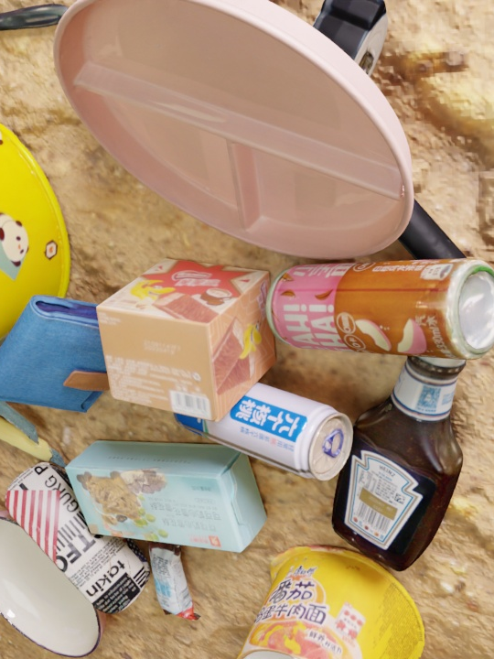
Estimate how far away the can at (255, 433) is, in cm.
62.1
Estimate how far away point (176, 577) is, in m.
0.794
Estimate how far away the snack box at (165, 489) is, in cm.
73.7
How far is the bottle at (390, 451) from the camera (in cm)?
58.5
